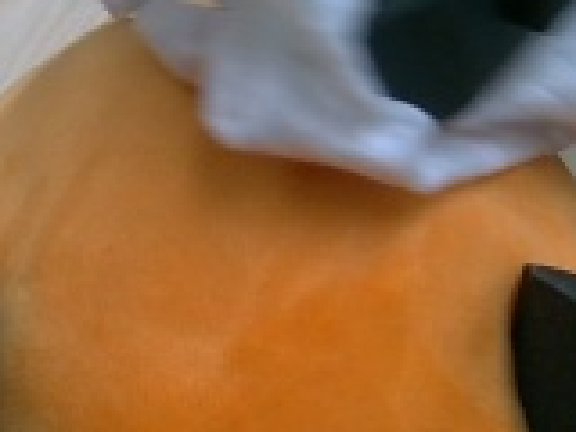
Depth estimate for pixel <462, 185>, please.
9.0 cm
Please report the distance between the lens and pixel <498, 426>.
8.7 cm
how far away is pixel <513, 124> from the camera in this shot
10.1 cm
What's the camera's distance to pixel <91, 214>?
8.7 cm
Give the depth of pixel <358, 354> relative to the camera.
8.5 cm
Is the separation between pixel <545, 217> and the camera under 18 cm? (Y/N)
Y
